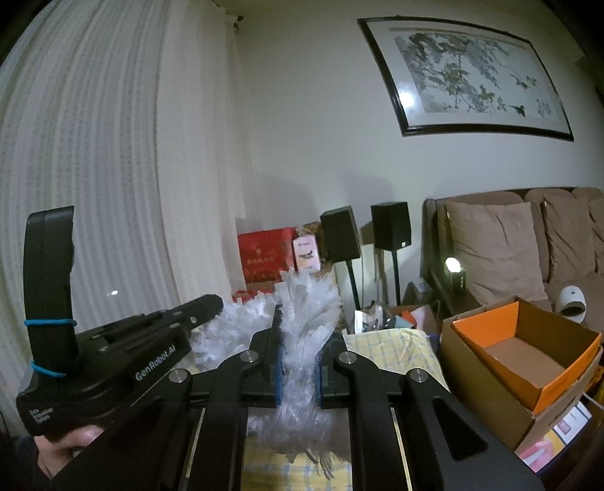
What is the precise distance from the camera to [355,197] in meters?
1.24

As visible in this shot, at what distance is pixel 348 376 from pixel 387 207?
1.03 metres

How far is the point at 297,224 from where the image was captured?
1.35m

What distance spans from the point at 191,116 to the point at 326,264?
0.86 metres

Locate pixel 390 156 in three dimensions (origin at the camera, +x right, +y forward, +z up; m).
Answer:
(0.517, 1.133, 0.517)

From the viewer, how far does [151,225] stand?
57.2cm

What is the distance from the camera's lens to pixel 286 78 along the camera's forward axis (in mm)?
1174

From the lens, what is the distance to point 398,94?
1.03 metres

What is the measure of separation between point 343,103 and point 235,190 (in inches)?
31.34

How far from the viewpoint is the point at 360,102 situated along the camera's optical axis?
1109 mm

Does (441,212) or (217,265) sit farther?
(441,212)

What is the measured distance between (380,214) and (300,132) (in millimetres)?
666

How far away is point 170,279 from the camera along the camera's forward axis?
0.62m

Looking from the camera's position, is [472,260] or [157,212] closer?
[157,212]

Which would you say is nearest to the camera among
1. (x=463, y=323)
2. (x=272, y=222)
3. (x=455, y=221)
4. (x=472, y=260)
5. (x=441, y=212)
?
(x=463, y=323)

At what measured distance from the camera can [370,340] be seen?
537 millimetres

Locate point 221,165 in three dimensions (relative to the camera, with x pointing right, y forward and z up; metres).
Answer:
(-0.334, 0.954, 0.379)

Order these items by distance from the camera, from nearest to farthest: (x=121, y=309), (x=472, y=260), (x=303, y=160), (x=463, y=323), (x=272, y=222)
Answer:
(x=463, y=323), (x=121, y=309), (x=472, y=260), (x=303, y=160), (x=272, y=222)

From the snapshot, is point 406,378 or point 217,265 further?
point 217,265

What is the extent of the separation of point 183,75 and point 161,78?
0.15m

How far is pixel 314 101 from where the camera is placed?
3.847 ft

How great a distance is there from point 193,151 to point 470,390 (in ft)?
3.42

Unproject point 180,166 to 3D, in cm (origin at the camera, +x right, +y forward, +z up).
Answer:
(-39.1, 67.6, 28.2)
